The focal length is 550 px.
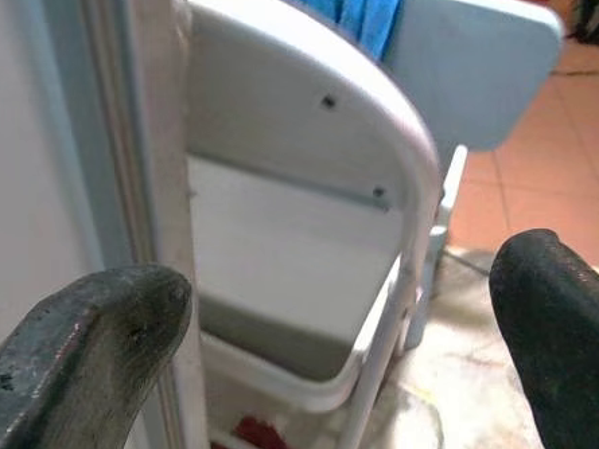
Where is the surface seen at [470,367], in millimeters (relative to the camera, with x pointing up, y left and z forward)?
(-251, -298, 940)

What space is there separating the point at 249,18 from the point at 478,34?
15.53 inches

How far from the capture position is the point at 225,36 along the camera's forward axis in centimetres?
26.0

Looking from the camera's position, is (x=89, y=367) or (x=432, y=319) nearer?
(x=89, y=367)

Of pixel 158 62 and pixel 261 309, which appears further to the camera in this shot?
pixel 261 309

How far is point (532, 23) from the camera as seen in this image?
21.47 inches

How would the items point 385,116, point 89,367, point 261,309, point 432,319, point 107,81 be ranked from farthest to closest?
point 432,319, point 261,309, point 385,116, point 107,81, point 89,367

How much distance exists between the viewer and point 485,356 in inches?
38.04

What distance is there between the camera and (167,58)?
0.619ft

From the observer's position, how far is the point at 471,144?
2.171 ft

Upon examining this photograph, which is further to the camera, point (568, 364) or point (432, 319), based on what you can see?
point (432, 319)

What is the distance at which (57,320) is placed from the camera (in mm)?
68

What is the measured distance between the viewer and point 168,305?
94mm

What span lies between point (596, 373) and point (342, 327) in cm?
43.6

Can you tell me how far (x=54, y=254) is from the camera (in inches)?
9.32

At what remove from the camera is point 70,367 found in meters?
0.062

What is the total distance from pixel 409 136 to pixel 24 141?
6.90 inches

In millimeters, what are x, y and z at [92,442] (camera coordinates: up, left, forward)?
(-28, 27, 67)

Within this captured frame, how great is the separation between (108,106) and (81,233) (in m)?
0.067

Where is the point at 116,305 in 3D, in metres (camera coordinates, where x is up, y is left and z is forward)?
(-0.012, 0.026, 0.075)

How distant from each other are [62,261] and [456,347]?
0.863 meters

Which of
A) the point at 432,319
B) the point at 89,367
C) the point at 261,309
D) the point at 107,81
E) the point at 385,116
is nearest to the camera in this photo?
the point at 89,367
